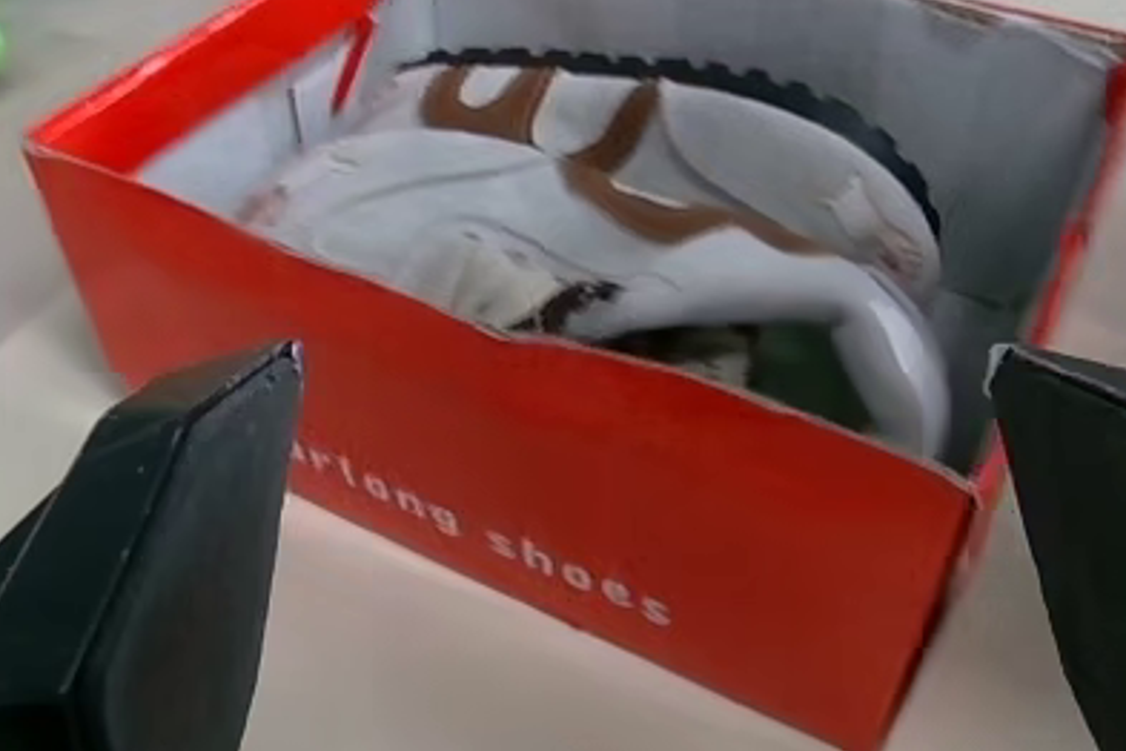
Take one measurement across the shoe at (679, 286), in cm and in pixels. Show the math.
Actual size ≈ 13.7 cm
Endpoints: (286, 169), (940, 365)
Size in the image = √((940 - 286)² + (365 - 169)²) = 683 px
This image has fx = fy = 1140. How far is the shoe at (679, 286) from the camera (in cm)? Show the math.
Depth = focal length · actual size / size in the image = 1140 · 13.7 / 683 = 22.9 cm
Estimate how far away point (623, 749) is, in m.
0.201
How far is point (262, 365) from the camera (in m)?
0.095
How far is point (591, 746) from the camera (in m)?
0.202
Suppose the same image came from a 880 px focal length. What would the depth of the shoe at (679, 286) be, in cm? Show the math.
Depth = focal length · actual size / size in the image = 880 · 13.7 / 683 = 17.7 cm
